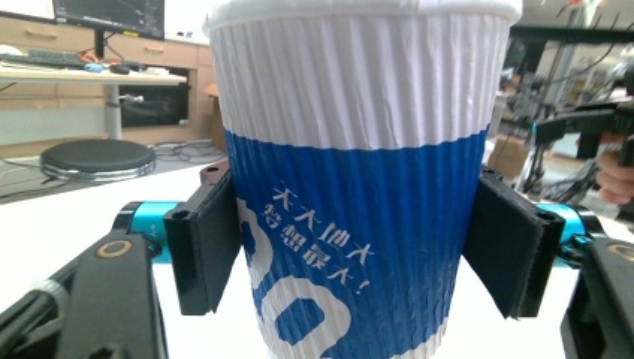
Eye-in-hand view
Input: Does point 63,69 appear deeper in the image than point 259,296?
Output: Yes.
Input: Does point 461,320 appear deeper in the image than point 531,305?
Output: Yes.
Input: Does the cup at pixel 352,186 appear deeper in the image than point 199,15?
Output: No.
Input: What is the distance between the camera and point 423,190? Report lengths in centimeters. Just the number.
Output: 6.4
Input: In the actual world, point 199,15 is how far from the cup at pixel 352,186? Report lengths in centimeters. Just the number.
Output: 329.1
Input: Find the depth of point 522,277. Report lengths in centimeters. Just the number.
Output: 6.7
